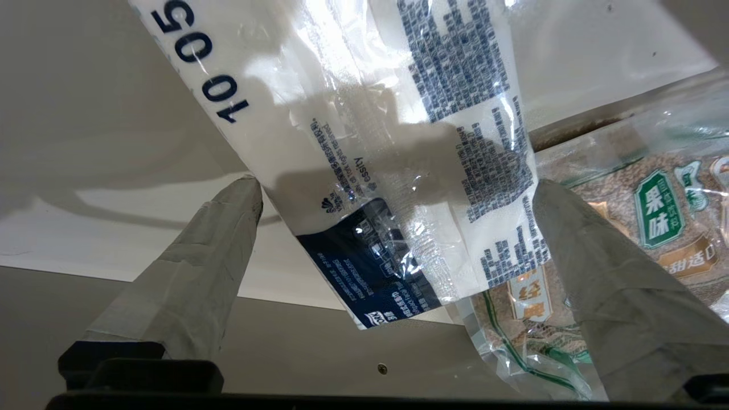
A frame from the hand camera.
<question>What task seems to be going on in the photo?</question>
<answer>The gripper seems to be picking up or moving a packet.</answer>
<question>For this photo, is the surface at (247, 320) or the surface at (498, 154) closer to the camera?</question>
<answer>the surface at (498, 154)</answer>
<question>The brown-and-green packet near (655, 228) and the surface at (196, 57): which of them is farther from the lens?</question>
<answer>the brown-and-green packet near (655, 228)</answer>
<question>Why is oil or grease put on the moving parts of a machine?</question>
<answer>It reduces friction and wear between the parts.</answer>
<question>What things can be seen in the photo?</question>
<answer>A white and dark blue packet, a clear packet with brown contents and green labels, two taped gripper fingers, and a pale surface are in view.</answer>
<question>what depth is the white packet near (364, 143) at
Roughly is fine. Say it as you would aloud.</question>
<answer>twelve centimetres</answer>
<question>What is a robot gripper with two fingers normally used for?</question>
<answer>It is used for grasping, holding and moving objects.</answer>
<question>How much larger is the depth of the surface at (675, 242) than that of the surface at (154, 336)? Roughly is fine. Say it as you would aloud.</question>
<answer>fourteen centimetres</answer>
